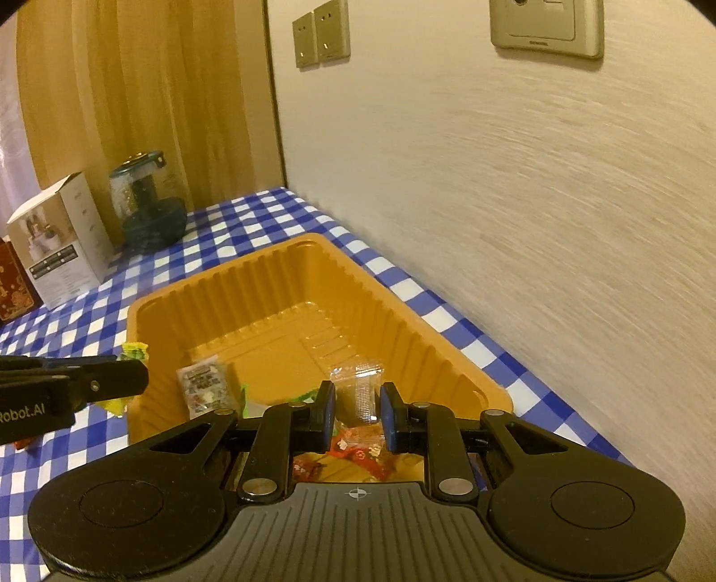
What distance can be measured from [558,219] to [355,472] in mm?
223

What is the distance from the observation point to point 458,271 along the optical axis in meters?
0.32

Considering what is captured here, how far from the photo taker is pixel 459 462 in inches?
2.52

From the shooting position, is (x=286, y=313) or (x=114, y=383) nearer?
(x=114, y=383)

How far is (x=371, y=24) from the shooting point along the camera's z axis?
10.24 inches

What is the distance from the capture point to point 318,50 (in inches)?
14.19

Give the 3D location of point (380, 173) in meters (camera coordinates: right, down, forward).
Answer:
(0.030, -0.158, 0.371)

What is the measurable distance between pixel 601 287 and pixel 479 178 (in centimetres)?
13.0

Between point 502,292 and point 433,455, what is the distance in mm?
236

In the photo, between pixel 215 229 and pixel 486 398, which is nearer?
pixel 486 398

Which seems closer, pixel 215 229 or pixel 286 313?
pixel 286 313

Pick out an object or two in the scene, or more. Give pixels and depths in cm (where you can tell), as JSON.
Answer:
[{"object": "clear-wrapped sweet", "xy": [360, 387]}, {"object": "white box", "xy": [63, 242]}, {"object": "grey-printed packet", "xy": [204, 385], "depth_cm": 25.2}]

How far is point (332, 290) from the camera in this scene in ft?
1.05

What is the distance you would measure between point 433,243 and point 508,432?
0.28 metres

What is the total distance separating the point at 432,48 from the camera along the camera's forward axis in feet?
0.71

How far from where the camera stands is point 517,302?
258mm

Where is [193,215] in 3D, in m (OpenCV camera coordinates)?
(-0.329, -0.190, 0.609)

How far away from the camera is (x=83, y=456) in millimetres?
215
